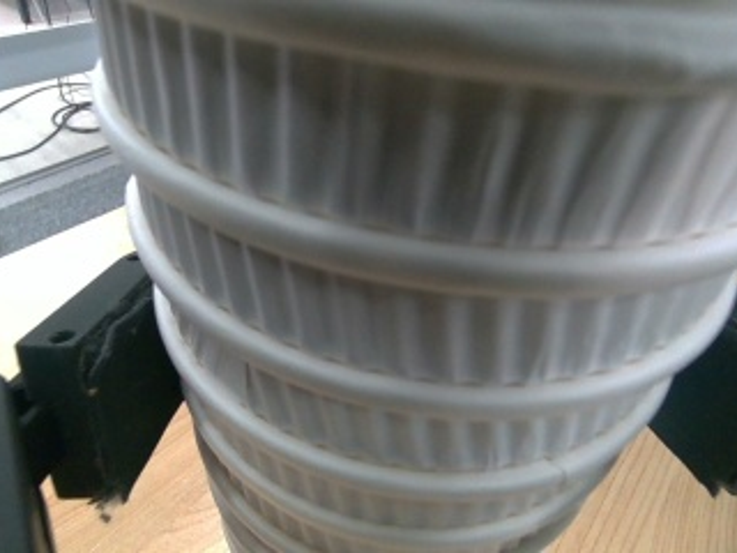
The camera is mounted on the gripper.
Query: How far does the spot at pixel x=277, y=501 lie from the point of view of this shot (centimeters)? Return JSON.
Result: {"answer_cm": 6.8}
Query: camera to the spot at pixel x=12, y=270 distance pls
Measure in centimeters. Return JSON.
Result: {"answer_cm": 36.9}
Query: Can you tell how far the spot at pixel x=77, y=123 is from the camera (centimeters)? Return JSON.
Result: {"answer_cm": 188.9}
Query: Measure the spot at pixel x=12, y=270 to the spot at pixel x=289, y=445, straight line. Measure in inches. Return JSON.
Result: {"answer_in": 15.8}
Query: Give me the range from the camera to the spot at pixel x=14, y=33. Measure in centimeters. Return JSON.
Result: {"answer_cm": 146.9}
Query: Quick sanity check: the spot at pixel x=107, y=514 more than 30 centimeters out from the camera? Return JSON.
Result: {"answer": false}
